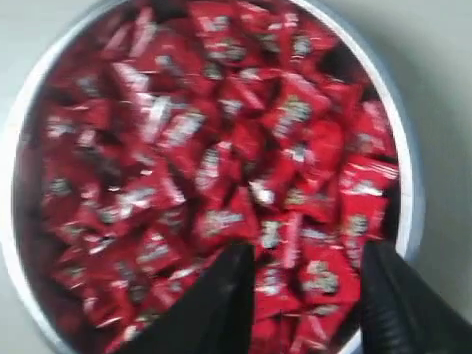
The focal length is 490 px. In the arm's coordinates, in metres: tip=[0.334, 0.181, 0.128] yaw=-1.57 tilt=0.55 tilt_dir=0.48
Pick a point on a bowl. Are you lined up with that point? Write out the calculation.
Bowl: pixel (28, 249)
Spot straight below the gripper: (378, 239)
Gap right in the image ~ -0.189 m
Gap up in the image ~ -0.009 m
Image right, in the arm's axes = (cos(yaw), sin(yaw)) = (cos(-1.57), sin(-1.57)) = (0.001, -1.000)
Image up, in the arm's axes = (-sin(yaw), cos(yaw)) = (1.000, 0.001)
Move = gap right * image right + gap up * image up = -0.189 * (0.001, -1.000) + (-0.009) * (1.000, 0.001) = (-0.009, 0.189) m
Goal = tip + move = (0.334, 0.181) + (-0.009, 0.189) = (0.325, 0.370) m
Distance to move = sqrt((-0.009)**2 + 0.189**2) = 0.189 m
Lined up (within 0.02 m)? 0.189 >= 0.02, so no
